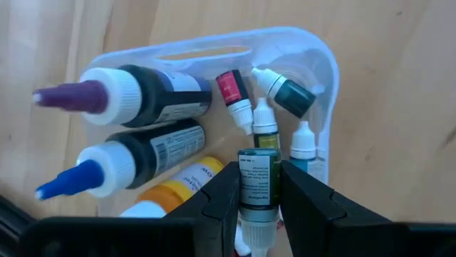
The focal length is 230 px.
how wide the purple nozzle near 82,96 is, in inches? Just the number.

0.4

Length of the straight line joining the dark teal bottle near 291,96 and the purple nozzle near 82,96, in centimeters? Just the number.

12.0

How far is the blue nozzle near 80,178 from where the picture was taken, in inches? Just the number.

4.1

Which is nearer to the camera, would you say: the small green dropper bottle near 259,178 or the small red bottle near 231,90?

small green dropper bottle

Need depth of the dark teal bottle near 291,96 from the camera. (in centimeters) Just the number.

15.6

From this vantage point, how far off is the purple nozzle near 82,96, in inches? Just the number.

3.7

